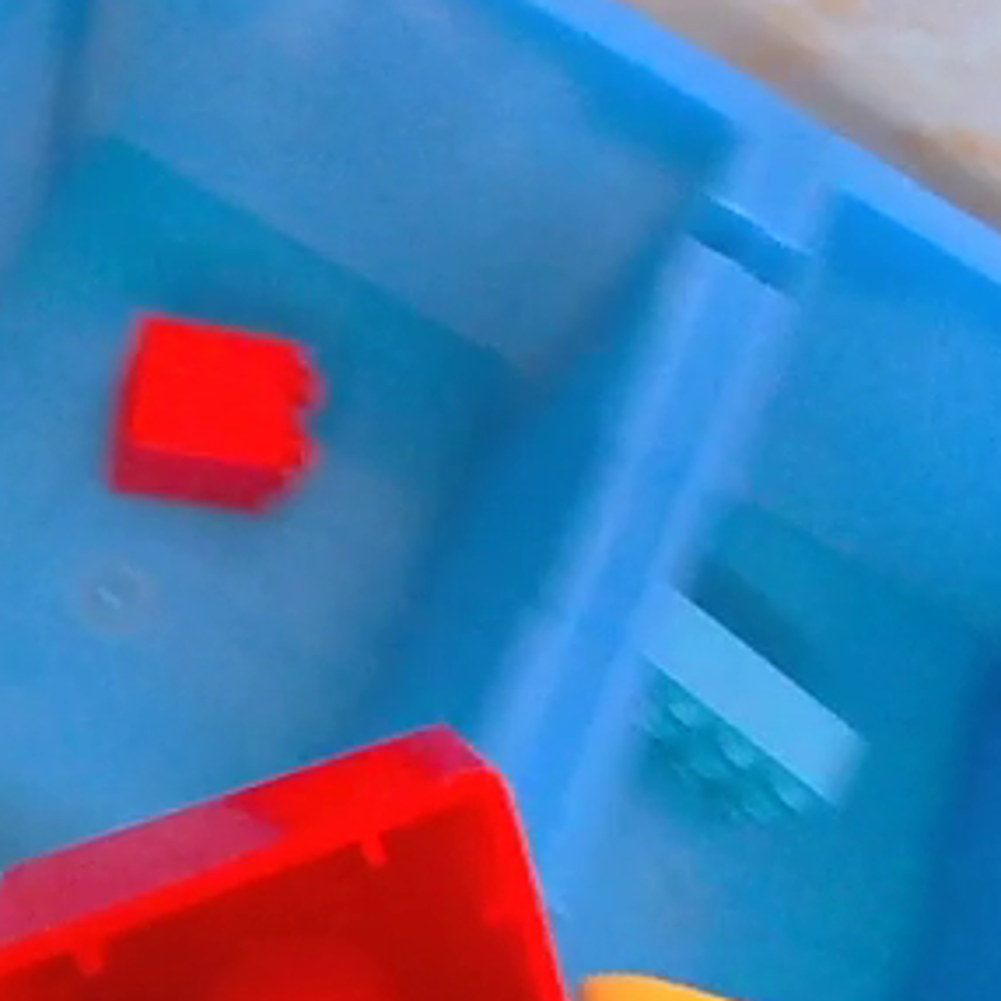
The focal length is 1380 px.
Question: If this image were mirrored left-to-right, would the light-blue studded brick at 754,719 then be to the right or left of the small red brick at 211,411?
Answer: Left

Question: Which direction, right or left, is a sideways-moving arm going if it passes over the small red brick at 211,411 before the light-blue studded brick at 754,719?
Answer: Right

